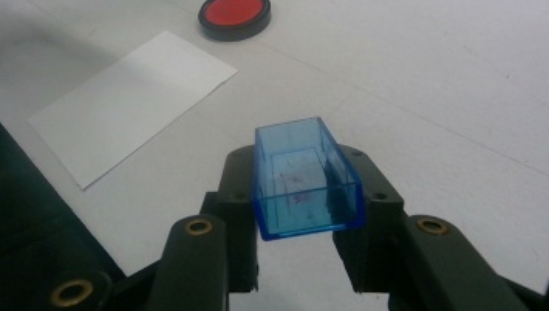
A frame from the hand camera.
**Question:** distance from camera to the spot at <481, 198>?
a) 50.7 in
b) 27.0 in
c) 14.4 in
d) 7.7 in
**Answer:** d

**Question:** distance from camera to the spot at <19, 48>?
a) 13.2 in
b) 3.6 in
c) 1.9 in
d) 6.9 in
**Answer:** a

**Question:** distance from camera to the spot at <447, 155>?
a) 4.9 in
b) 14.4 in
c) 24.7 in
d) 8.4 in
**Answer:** d

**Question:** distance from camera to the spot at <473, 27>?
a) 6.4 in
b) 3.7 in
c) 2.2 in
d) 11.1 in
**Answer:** d

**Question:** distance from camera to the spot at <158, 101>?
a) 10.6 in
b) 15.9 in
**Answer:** a

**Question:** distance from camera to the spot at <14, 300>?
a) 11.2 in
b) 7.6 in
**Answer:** b

